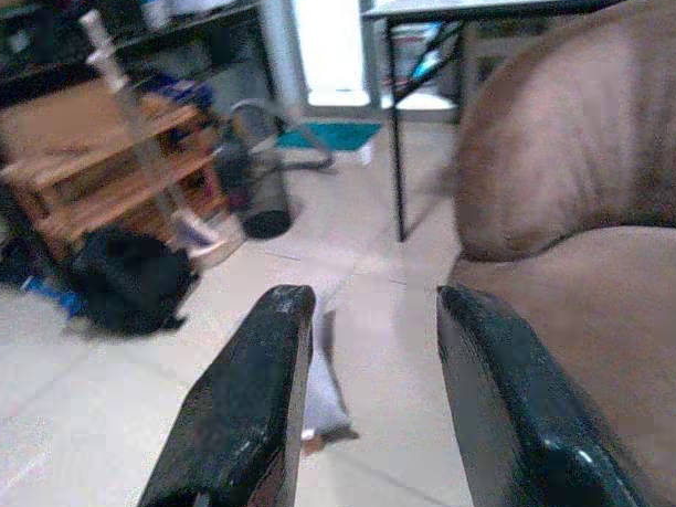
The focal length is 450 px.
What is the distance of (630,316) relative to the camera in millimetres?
588

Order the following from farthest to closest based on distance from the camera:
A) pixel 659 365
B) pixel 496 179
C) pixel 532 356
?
1. pixel 496 179
2. pixel 659 365
3. pixel 532 356

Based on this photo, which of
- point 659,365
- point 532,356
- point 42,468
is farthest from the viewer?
point 42,468

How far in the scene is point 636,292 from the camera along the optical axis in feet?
2.05

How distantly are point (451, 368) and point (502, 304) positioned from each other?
20 millimetres

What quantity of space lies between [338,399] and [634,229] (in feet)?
2.08

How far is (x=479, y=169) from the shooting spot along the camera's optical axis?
0.69 m

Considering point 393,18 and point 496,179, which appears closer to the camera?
point 496,179

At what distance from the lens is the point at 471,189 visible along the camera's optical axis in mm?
704

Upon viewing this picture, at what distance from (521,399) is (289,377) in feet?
0.11

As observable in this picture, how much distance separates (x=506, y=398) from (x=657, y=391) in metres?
0.58

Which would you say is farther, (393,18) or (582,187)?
(393,18)

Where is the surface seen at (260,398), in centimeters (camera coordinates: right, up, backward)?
(-1.1, -2.0, -6.3)

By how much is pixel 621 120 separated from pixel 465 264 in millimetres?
341

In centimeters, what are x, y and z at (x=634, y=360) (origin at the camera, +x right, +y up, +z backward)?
(36.0, -13.0, -54.1)

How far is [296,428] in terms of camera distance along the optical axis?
0.230ft

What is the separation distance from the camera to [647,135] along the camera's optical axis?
28.71 inches

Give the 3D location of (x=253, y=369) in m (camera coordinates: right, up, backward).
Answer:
(-0.013, -0.017, -0.068)

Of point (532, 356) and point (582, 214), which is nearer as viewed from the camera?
point (532, 356)

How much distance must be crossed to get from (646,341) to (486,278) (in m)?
0.23

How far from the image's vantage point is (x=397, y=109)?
1235 millimetres

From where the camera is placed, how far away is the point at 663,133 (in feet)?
2.37

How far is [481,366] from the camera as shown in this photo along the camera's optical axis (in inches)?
2.89
